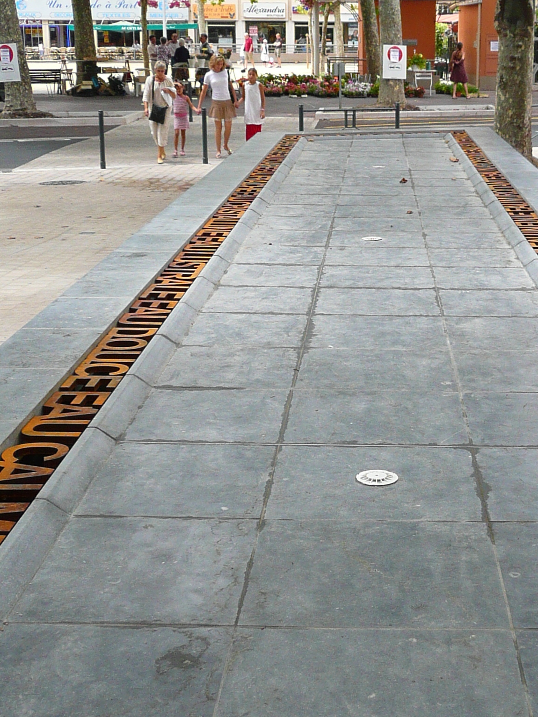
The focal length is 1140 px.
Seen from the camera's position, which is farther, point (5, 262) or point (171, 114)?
point (171, 114)

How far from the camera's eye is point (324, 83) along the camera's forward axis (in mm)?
35770

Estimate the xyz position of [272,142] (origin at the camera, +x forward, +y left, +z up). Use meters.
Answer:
(17.87, -0.06, 3.37)

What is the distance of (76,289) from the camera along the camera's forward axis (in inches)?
307

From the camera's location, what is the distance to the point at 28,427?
5281 millimetres

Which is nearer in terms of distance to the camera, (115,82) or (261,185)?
(261,185)

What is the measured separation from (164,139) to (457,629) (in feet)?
52.8

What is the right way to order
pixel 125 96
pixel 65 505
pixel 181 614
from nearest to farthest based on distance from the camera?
1. pixel 181 614
2. pixel 65 505
3. pixel 125 96

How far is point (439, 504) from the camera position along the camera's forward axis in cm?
447

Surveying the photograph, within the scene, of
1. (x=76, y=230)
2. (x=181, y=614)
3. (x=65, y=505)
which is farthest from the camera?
(x=76, y=230)

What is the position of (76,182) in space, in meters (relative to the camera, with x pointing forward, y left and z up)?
(16.70, 2.75, 2.54)

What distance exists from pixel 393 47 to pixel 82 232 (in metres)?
14.5

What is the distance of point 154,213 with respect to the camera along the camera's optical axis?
44.9ft

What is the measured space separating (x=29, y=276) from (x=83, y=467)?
5.38 metres

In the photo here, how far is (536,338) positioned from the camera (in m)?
6.83

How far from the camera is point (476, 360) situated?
6.39 metres

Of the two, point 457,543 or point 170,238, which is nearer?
point 457,543

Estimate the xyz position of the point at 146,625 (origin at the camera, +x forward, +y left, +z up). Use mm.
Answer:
(3652, 385, -843)

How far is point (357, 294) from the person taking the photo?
7.99m

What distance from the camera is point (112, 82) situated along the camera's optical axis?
122 ft

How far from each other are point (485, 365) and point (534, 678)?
3198 mm

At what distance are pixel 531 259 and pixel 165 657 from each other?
6146 mm

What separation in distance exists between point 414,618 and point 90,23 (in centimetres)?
3413
